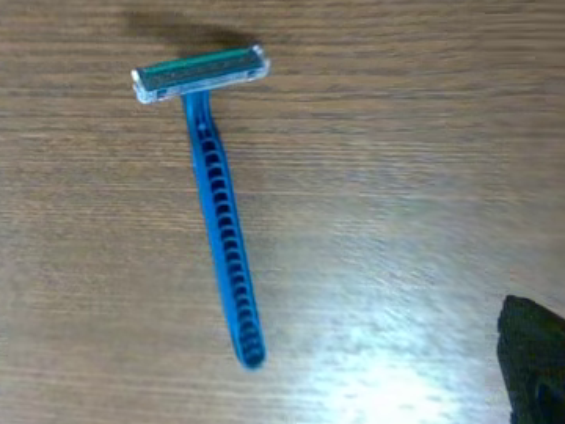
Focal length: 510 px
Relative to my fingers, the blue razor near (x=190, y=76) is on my left.
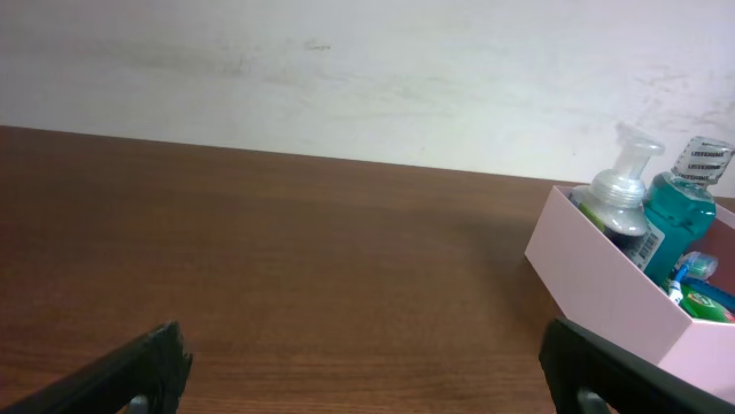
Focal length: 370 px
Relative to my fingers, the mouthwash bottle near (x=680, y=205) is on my right.
